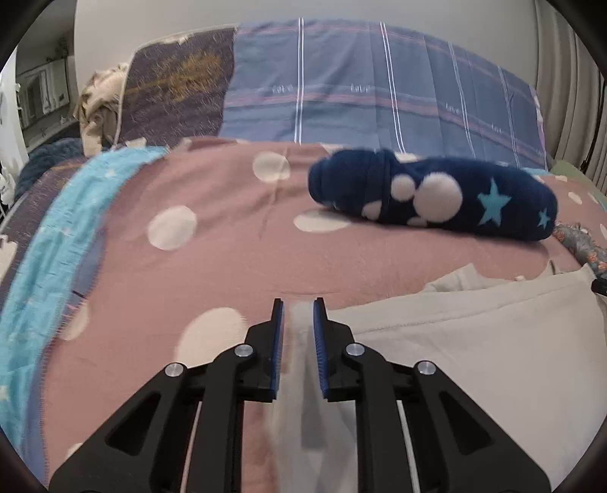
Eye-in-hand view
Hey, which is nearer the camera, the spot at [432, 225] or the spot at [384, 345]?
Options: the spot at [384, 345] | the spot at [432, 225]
the spot at [384, 345]
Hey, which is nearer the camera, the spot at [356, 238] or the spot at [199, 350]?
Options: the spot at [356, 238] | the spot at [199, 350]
the spot at [199, 350]
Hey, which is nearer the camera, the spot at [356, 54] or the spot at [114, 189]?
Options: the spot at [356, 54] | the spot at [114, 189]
the spot at [114, 189]
